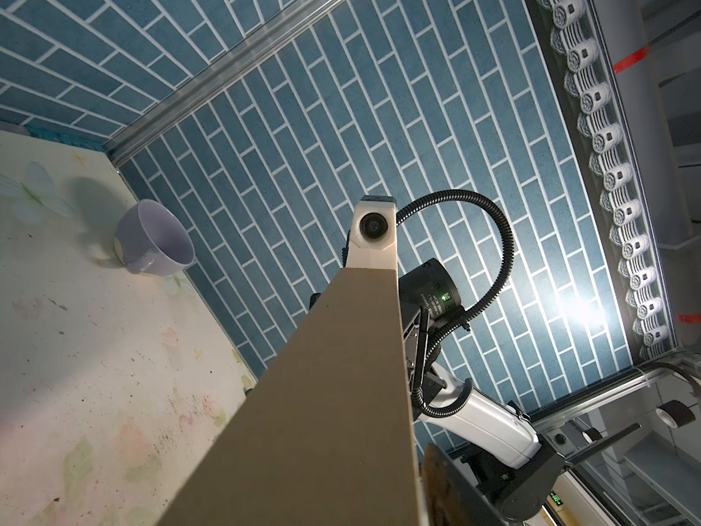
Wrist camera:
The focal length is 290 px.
depth from camera for pixel [479, 108]
approximately 26 inches
How far is pixel [593, 137] from where the picture was taken?
approximately 27 inches
Calculate the distance from pixel [118, 450] to pixel [48, 462].
approximately 3 inches
From the camera's viewpoint, is pixel [505, 426] closer in than pixel [48, 462]? Write 1 for yes and 0 for no.
0
